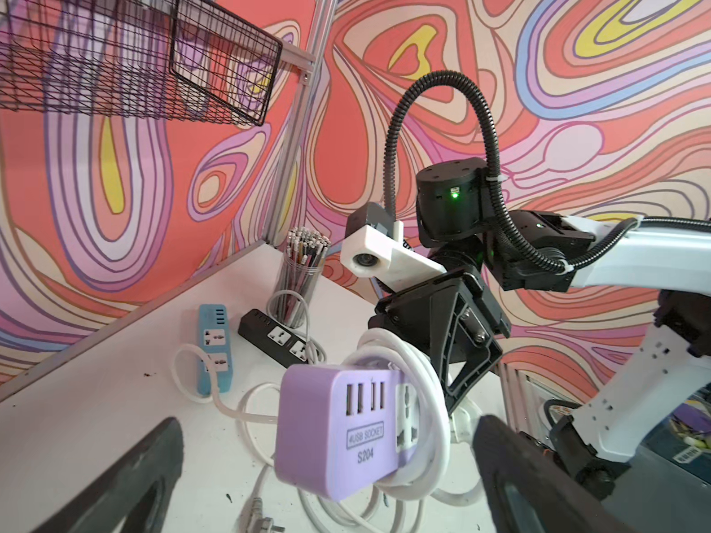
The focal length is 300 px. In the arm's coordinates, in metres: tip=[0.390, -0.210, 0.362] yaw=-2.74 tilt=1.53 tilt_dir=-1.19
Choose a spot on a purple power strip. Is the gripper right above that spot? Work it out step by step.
Purple power strip: at (348, 410)
Going straight down, the gripper lands: below the picture
Offset right in the picture: about 0.019 m
Offset up in the picture: about 0.032 m
Picture right, in the arm's axes = (cos(yaw), sin(yaw)) = (cos(-2.74), sin(-2.74)) = (-0.920, -0.391)
Picture up, in the arm's axes = (-sin(yaw), cos(yaw)) = (0.391, -0.920)
Move = offset right * picture right + offset up * picture up = 0.019 * (-0.920, -0.391) + 0.032 * (0.391, -0.920) = (-0.005, -0.037) m
New position = tip + move = (0.390, -0.210) + (-0.005, -0.037) = (0.385, -0.247) m
Distance to move = sqrt((-0.005)^2 + (-0.037)^2) = 0.037 m
Lined up (within 0.02 m)? 0.037 >= 0.02, so no
